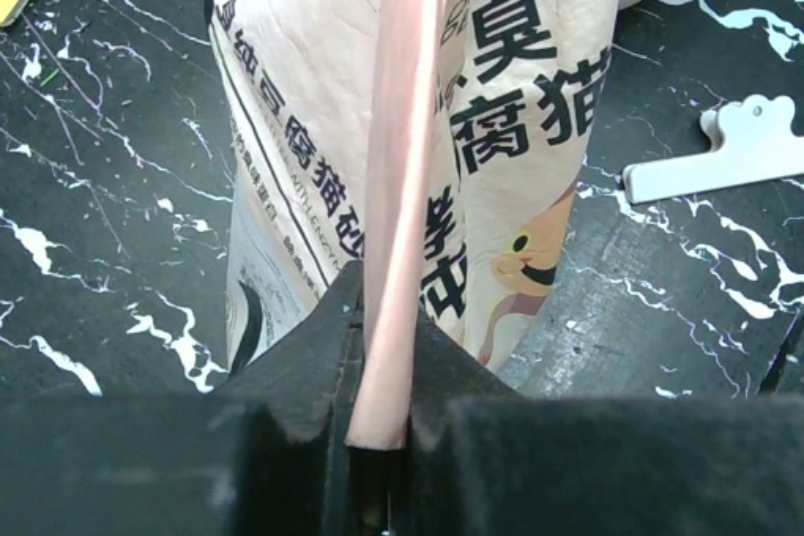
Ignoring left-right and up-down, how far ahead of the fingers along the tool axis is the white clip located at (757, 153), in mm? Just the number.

171

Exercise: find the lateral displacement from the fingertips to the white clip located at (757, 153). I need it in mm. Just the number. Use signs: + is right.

204

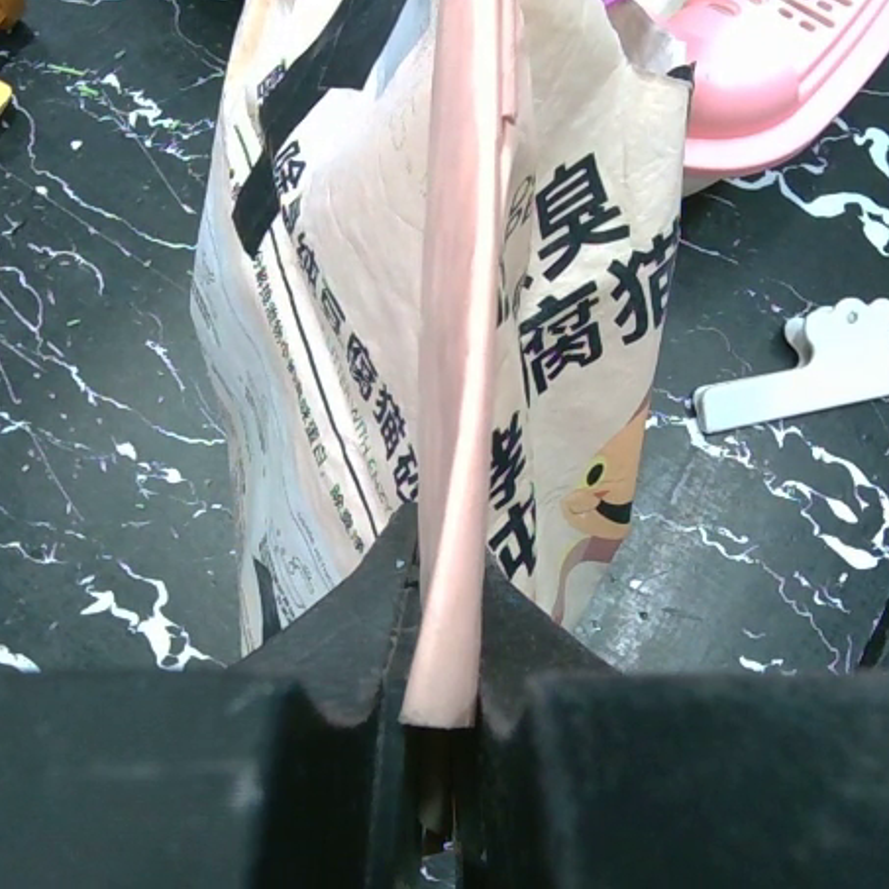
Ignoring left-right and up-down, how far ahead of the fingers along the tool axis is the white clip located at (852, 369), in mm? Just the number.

178

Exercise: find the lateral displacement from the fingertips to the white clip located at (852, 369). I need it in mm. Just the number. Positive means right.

183

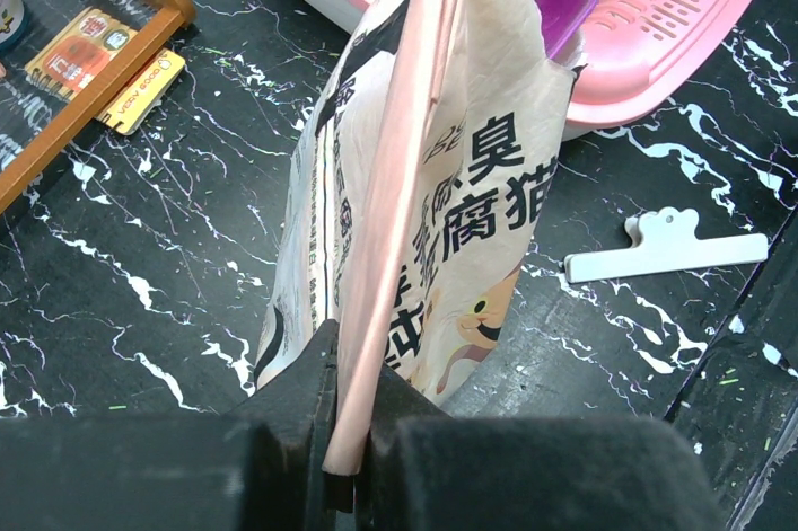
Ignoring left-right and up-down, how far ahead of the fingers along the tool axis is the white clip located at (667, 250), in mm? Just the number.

157

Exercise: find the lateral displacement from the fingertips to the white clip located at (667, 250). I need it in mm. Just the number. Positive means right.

232

